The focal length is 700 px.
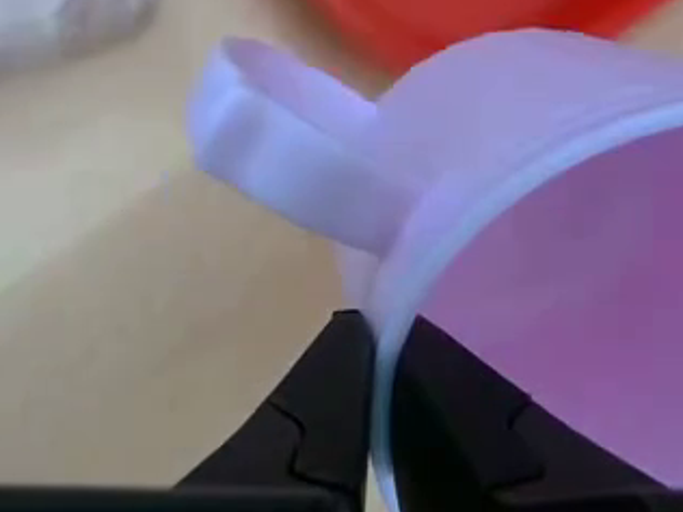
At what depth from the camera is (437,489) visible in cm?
6.9

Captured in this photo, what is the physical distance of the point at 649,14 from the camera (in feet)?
0.97

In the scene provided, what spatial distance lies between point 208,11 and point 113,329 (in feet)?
0.38

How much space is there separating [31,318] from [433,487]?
0.18 metres

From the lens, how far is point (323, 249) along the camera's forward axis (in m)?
0.26

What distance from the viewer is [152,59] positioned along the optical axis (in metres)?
0.23

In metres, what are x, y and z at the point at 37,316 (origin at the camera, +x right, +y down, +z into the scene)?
(-0.098, 0.020, 0.218)

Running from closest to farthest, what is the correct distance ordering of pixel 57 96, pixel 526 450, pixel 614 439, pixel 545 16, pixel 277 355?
1. pixel 526 450
2. pixel 614 439
3. pixel 57 96
4. pixel 277 355
5. pixel 545 16

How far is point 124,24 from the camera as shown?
0.22m

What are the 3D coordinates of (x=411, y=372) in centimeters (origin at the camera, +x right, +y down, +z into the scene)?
(0.8, 1.3, 8.3)

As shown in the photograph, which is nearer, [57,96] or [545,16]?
[57,96]

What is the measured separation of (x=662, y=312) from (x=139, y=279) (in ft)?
0.51

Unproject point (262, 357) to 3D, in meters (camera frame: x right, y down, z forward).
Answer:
(-0.028, 0.035, 0.245)

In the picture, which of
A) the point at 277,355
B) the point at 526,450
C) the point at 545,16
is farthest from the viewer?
the point at 545,16

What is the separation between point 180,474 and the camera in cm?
23.4

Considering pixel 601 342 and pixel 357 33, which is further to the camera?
pixel 357 33

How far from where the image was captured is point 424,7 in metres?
0.27

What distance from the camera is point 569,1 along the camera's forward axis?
0.962ft

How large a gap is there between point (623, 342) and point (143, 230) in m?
0.15

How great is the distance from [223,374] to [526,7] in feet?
0.62

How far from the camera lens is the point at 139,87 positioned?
0.756 feet

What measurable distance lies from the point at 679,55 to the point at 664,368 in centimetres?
20.2
